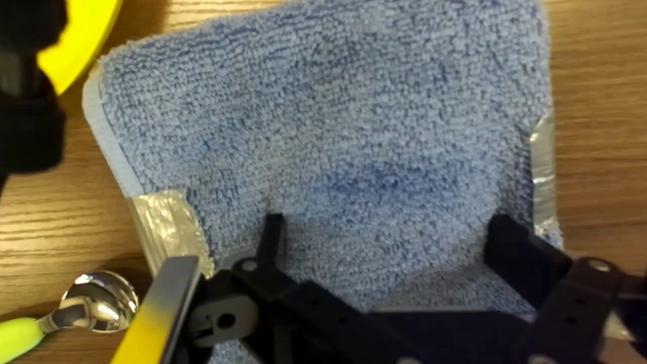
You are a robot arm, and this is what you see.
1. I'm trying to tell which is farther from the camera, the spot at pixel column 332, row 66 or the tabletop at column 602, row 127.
The tabletop at column 602, row 127
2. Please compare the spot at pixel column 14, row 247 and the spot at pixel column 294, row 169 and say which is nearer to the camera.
The spot at pixel column 294, row 169
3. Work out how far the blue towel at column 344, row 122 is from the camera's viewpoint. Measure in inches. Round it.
6 in
